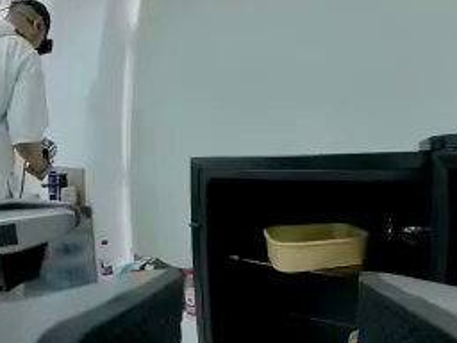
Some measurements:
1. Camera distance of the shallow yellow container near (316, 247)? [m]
~0.38 metres
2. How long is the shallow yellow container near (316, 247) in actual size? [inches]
~6 inches
